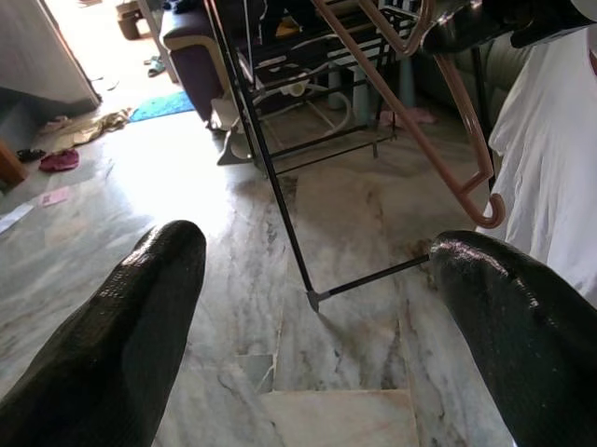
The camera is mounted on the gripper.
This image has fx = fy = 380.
Which is closest to the camera between pixel (508, 16) and pixel (399, 333)? Pixel (508, 16) sits closer.
Quick one: pixel (236, 238) nearer the lens than pixel (221, 297)? Write 1 for yes and 0 for no. 0
What's the depth of pixel (270, 296) in this frame in cm? Depth: 106 cm.
How long would a straight line from pixel (221, 297) to pixel (310, 332) be in cm? approx 29 cm
what depth is pixel (310, 332) at
In cm, please. The depth is 95 cm.
